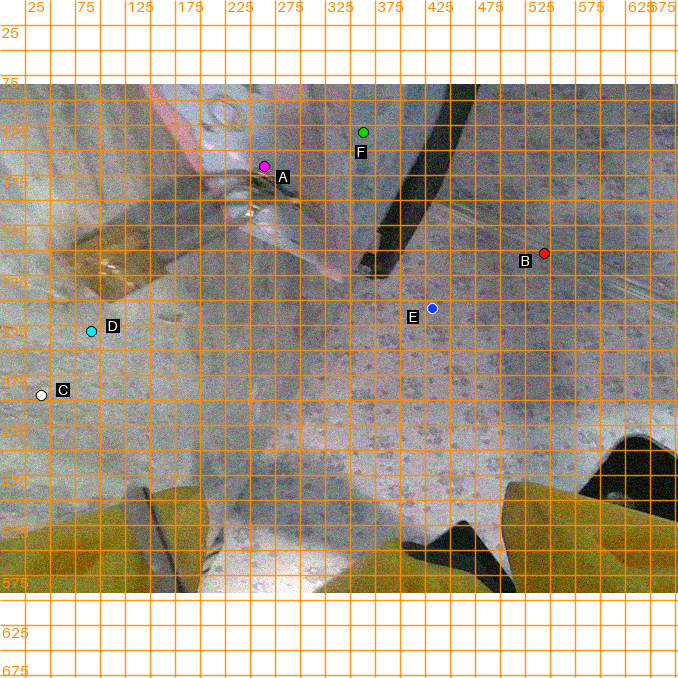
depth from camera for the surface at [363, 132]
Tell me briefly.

The depth is 15.8 cm.

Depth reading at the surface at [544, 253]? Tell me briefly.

About 87.0 cm from the camera.

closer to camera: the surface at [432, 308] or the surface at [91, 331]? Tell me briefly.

I'd say the surface at [91, 331].

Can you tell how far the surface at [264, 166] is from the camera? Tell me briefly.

It's about 16.4 cm away.

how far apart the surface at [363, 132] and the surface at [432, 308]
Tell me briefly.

Around 71.4 cm.

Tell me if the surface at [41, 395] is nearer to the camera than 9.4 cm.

no

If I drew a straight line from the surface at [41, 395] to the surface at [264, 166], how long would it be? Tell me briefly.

About 12.7 cm, straight-line.

